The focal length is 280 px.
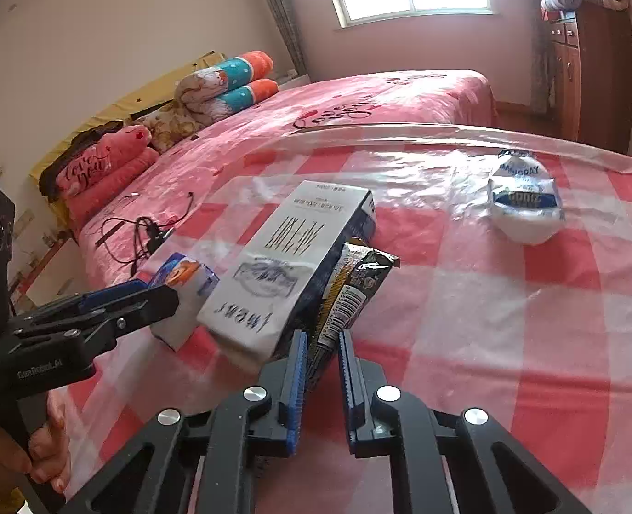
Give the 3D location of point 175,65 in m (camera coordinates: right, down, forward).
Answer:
(-1.208, -1.639, 1.782)

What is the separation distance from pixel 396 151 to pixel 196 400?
0.918ft

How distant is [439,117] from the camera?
63.1 centimetres

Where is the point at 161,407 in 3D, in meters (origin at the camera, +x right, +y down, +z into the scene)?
(-0.103, 0.097, 0.147)

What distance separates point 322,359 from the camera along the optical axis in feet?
0.38

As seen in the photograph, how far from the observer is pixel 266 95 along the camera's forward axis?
182.1 centimetres

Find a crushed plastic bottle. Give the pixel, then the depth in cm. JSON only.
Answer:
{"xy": [523, 200], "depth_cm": 14.5}

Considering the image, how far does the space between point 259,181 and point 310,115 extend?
2.310ft

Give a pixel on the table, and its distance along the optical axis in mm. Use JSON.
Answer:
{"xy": [554, 332], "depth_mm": 103}

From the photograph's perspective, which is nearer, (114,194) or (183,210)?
(183,210)

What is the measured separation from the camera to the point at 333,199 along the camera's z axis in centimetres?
18.7

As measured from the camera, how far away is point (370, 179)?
9.79 inches

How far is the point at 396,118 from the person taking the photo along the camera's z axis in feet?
2.02

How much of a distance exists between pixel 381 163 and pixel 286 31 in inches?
116.75

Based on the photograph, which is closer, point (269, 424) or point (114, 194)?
point (269, 424)

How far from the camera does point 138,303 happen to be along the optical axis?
0.13 m

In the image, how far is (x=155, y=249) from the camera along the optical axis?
0.35 m

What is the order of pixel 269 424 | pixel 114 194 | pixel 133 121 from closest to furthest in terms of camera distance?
1. pixel 269 424
2. pixel 114 194
3. pixel 133 121

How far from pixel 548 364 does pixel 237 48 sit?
3055 millimetres
